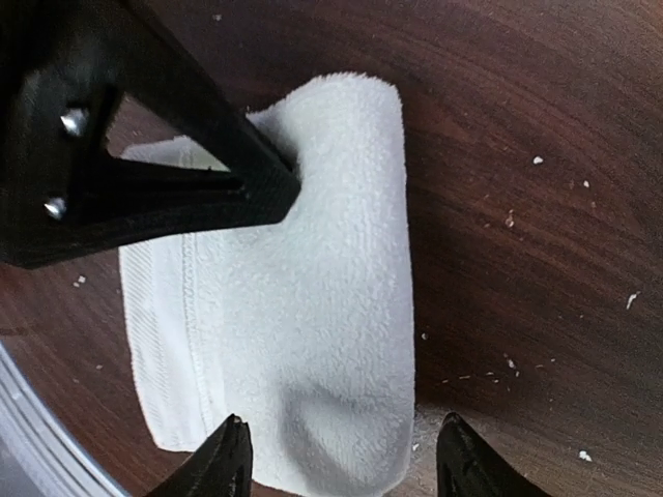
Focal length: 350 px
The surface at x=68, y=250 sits 69 millimetres from the camera.
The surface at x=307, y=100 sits 95 millimetres from the camera.
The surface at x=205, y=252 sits 127 millimetres from the camera.
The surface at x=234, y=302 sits 122 millimetres from the camera.
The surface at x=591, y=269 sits 107 millimetres from the camera.
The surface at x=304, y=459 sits 105 millimetres from the camera.
